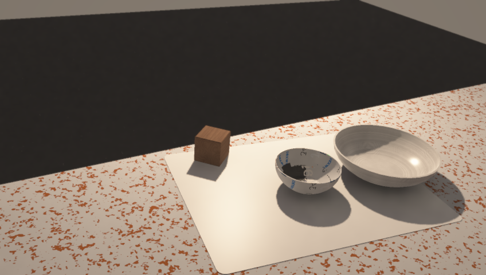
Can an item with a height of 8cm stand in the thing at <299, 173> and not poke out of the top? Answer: no
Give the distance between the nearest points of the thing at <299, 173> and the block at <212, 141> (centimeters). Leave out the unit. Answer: 9
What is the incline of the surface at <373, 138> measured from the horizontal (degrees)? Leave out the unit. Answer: 48
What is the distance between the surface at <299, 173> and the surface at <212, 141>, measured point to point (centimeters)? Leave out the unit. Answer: 16
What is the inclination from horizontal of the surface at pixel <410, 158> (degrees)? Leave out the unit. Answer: 36
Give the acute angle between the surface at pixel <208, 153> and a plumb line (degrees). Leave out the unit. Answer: 0
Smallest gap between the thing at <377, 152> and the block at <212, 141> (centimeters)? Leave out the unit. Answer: 18
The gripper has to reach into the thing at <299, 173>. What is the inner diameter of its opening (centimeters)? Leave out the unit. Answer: 10
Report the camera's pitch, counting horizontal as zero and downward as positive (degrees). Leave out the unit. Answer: 29
